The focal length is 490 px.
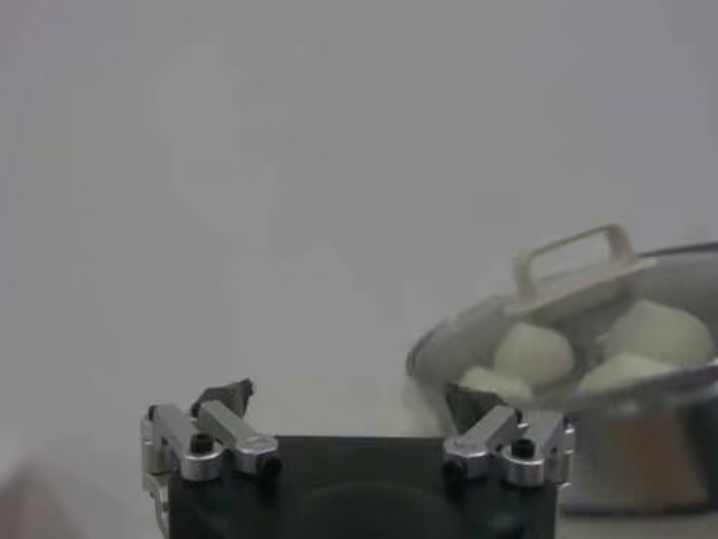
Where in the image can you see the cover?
(594, 302)

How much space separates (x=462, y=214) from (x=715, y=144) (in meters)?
0.350

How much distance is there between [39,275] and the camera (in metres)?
0.610

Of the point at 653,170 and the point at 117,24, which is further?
the point at 653,170

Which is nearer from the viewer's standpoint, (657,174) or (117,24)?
(117,24)

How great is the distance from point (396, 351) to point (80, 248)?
1.437ft

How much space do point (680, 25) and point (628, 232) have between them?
274 millimetres

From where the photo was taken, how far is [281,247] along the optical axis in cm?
63.9

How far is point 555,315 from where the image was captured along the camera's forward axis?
1.551 feet

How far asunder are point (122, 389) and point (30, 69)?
0.433m

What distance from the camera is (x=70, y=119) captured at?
0.607m

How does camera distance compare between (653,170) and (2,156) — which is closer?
(2,156)

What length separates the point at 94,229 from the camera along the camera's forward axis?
0.614 m

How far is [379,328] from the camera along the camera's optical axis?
2.155 ft

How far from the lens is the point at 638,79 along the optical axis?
657mm

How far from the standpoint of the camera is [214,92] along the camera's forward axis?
0.622 m

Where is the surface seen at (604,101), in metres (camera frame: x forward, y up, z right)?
(0.657, 0.220, 0.321)

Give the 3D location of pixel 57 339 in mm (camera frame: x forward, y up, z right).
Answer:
(617, -92, -399)
